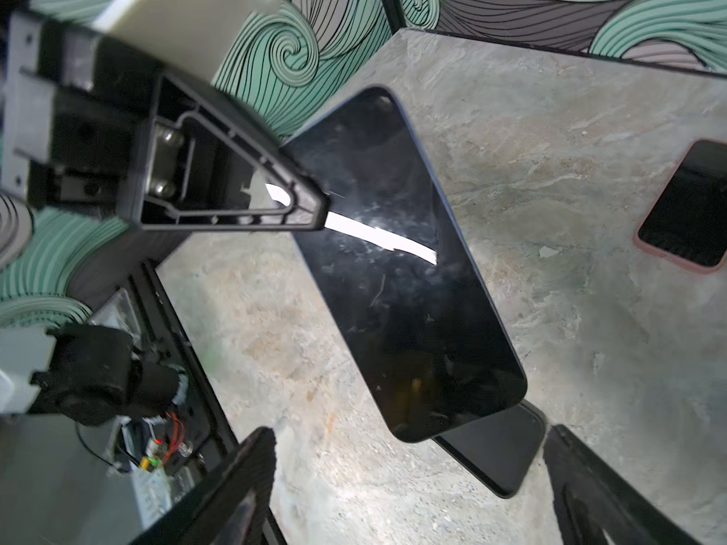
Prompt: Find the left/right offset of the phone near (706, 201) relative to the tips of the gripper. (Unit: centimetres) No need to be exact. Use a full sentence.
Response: With respect to the gripper tips, the lateral displacement of the phone near (706, 201) is 31 cm right.

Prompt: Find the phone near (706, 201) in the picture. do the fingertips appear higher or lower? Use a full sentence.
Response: In the picture, the fingertips appear lower than the phone near (706, 201).

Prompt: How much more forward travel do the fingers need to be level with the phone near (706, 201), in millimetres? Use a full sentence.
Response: In the pointing direction, the distance still to close between the jaws and the phone near (706, 201) is 246 mm.

